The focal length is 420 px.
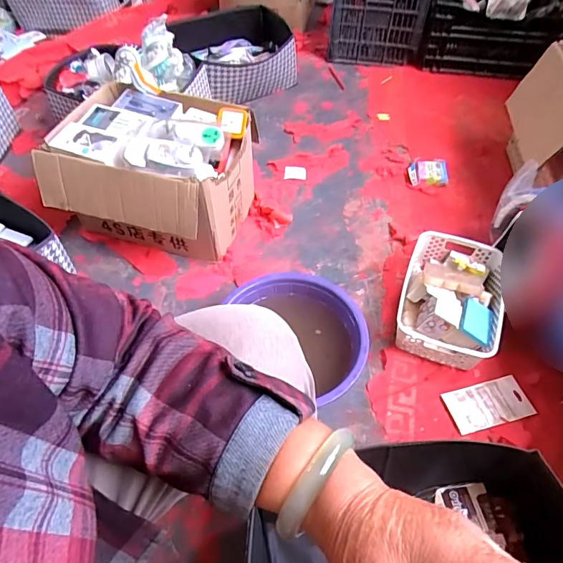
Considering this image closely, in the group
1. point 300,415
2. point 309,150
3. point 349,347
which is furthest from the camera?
point 309,150

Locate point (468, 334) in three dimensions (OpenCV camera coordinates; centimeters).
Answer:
(37.0, 10.4, 83.1)

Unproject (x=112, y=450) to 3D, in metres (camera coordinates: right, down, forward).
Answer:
(-0.116, 0.116, 0.290)

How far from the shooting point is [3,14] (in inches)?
84.69

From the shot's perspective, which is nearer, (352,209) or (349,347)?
(349,347)

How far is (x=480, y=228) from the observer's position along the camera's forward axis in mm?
1115

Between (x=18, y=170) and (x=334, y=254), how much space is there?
1.114 m

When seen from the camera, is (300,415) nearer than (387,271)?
Yes

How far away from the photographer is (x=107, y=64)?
1.461 meters

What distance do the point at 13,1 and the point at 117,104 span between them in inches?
67.37

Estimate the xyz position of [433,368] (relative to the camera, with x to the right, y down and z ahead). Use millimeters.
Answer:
(315, 180, 870)

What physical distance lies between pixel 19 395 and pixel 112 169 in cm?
75.0

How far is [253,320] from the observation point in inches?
15.12

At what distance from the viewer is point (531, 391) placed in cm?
84.3

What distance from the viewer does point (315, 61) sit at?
5.687 ft

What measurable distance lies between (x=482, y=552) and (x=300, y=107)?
147.9 cm

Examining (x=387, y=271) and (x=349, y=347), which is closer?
(x=349, y=347)

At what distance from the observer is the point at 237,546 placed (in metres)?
0.676

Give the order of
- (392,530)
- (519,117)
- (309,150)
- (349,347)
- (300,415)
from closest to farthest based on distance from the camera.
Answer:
(392,530) → (300,415) → (349,347) → (519,117) → (309,150)

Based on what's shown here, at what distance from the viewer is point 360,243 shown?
1.087m

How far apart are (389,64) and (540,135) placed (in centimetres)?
79.7

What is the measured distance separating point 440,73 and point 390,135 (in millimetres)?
437

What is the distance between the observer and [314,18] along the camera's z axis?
204.2 cm
